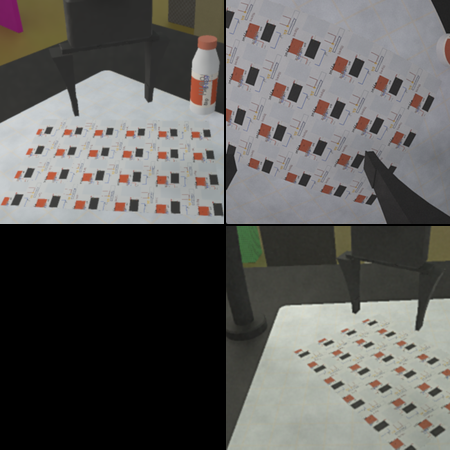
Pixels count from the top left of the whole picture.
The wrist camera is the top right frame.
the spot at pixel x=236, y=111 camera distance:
23 cm
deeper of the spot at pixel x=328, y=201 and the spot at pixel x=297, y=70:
The spot at pixel x=328, y=201
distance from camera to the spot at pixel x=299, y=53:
22 cm
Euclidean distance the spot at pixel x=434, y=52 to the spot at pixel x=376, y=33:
8 cm
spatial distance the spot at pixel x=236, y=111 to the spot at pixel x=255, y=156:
7 cm
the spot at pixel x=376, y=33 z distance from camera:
22 cm
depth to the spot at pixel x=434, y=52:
23 cm
